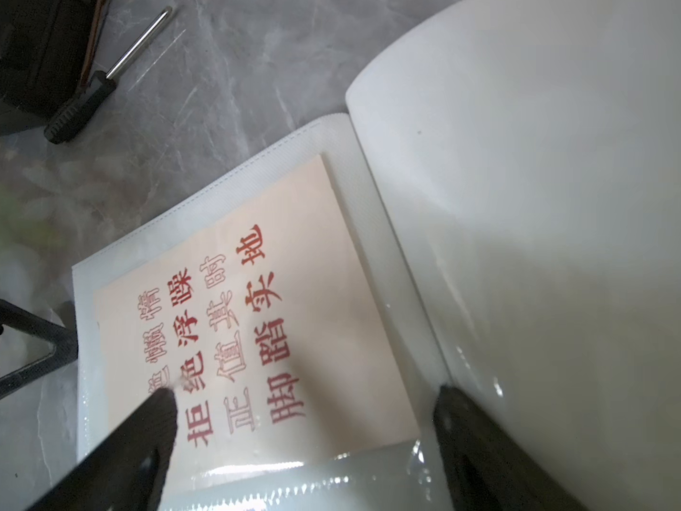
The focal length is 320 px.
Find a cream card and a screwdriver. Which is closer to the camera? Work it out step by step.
Cream card: at (245, 321), depth ≈ 11.1 cm
Screwdriver: at (73, 115), depth ≈ 19.6 cm
Depths: 11.1 < 19.6
Answer: cream card
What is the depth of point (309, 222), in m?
0.11
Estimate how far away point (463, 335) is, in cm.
8.1
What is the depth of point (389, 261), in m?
0.09
